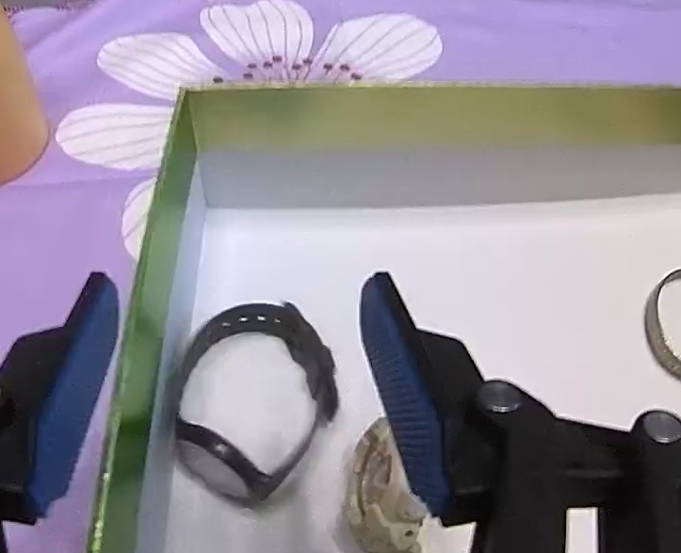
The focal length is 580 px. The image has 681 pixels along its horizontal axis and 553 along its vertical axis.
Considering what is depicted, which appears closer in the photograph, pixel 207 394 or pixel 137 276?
pixel 137 276

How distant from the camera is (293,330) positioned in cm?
21.4

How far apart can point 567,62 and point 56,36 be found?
0.350m

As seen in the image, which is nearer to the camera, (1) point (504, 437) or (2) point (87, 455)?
(1) point (504, 437)

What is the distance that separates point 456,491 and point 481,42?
0.344 m

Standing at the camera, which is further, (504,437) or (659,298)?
(659,298)

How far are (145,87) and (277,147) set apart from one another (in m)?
0.134

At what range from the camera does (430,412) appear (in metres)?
0.087

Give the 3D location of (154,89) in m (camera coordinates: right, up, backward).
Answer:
(-0.108, 0.107, -0.310)

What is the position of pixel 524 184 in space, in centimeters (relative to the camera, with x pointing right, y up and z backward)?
(8.7, 3.9, -26.0)

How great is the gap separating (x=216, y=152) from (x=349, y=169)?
0.187 ft

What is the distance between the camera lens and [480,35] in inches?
14.27

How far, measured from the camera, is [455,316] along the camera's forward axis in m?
0.238

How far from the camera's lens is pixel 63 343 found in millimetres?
89

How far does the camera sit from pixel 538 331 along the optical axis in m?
0.235

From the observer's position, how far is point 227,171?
0.786ft

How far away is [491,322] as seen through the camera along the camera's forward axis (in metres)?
0.237

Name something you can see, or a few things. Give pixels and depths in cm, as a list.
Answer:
- black watch (254, 400): 21.2 cm
- green-rimmed box (154, 218): 16.8 cm
- cream watch (378, 498): 16.3 cm
